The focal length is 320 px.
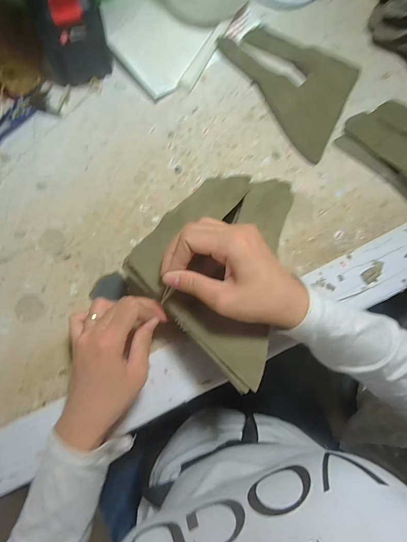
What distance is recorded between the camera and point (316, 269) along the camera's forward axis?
0.377 metres

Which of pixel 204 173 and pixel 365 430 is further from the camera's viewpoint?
pixel 365 430

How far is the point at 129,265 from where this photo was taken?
0.297 meters

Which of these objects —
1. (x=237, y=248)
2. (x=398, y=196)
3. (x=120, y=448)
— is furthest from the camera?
(x=398, y=196)

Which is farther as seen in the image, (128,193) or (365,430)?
(365,430)

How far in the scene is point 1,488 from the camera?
293 mm

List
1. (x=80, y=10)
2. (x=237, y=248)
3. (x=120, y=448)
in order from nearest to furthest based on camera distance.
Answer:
(x=237, y=248) → (x=120, y=448) → (x=80, y=10)

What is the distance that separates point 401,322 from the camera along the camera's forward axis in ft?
1.769

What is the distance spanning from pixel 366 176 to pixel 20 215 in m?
0.422

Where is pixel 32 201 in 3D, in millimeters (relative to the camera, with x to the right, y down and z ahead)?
(-205, -84, 381)

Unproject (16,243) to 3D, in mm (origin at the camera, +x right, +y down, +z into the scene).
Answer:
(-216, -32, 364)

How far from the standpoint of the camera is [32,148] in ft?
1.312

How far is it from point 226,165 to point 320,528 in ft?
1.183

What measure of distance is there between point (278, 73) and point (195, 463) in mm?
505

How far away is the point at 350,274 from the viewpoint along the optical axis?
0.376 m

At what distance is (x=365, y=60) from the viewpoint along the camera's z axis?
0.459 meters

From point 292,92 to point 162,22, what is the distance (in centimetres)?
20.4

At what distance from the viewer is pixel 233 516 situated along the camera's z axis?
0.207m

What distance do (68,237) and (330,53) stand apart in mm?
426

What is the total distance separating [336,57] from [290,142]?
148mm

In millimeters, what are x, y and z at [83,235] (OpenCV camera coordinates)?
(-140, -42, 372)

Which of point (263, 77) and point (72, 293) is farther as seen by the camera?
point (263, 77)

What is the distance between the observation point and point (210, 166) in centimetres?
40.5
